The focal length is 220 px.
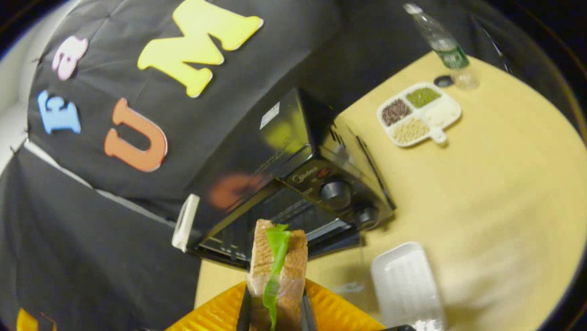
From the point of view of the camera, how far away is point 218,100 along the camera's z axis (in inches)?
23.00

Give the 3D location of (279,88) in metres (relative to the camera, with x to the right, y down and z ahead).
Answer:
(-0.033, -0.245, 0.564)

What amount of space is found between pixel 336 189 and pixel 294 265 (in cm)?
12.3

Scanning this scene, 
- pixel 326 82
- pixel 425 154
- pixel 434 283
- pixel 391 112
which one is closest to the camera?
pixel 434 283

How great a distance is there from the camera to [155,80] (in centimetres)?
51.7

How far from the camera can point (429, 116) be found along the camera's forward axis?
0.37 meters

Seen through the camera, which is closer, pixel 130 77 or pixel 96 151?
pixel 130 77

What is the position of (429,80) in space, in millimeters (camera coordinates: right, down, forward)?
(349, -262, 423)

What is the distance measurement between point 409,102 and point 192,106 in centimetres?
59.2

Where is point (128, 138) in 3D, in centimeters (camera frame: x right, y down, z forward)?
(-60.6, -14.6, 62.6)

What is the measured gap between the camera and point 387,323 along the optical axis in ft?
0.69

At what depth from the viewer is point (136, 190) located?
0.79 metres

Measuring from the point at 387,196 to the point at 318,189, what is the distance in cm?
14.7

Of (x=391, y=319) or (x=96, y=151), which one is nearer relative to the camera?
(x=391, y=319)

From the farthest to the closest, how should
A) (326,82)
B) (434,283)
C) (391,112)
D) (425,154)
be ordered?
(326,82), (391,112), (425,154), (434,283)

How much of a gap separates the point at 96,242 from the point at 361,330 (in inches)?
44.34

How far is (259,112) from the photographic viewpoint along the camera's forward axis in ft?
2.00

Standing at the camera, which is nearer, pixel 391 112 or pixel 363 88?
pixel 391 112

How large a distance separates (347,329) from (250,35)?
2.076 feet

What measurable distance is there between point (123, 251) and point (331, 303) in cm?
101.7

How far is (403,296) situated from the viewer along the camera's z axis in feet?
0.75

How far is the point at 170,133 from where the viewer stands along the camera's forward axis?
63.6cm

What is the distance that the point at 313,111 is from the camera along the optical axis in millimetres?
282
